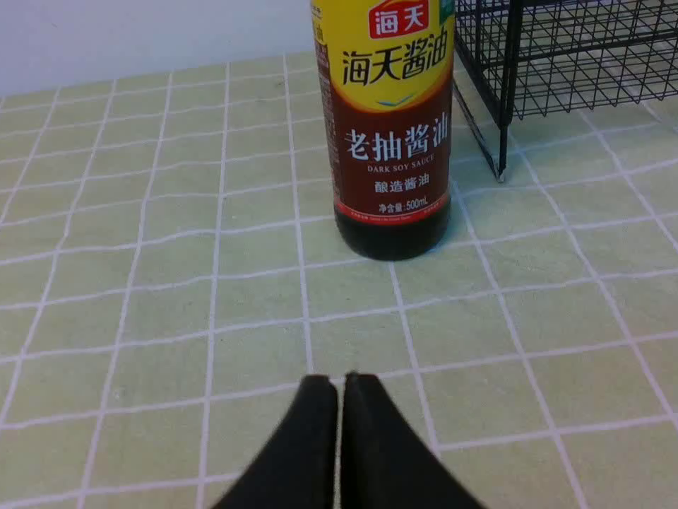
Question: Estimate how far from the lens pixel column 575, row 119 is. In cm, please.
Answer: Roughly 42.5 centimetres.

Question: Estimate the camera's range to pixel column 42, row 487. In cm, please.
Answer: Roughly 26.2 centimetres.

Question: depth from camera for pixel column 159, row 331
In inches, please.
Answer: Roughly 12.6 inches.

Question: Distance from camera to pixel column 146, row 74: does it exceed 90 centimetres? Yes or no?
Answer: No.

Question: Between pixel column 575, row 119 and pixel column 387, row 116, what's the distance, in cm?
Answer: Roughly 19.8 centimetres.

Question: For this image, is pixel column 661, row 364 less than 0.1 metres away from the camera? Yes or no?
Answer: No.

